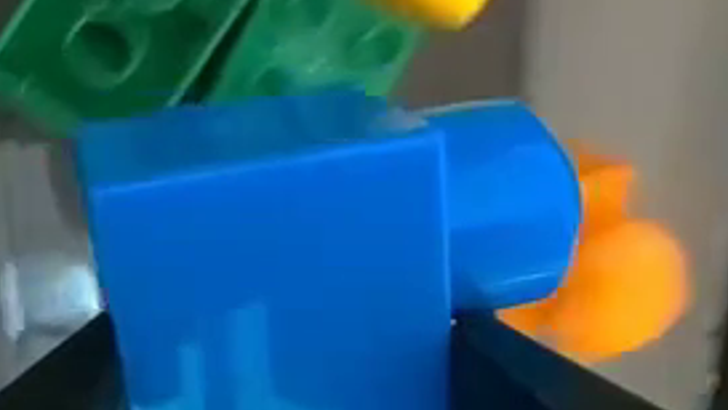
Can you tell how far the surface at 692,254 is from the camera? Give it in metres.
0.246 metres
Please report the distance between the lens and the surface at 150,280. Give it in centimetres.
8.3 centimetres
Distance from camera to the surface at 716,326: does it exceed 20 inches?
no
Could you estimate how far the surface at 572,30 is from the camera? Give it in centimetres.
21.0 centimetres
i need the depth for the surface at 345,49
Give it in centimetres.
16.1 centimetres
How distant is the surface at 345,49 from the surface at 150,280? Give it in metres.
0.087 metres
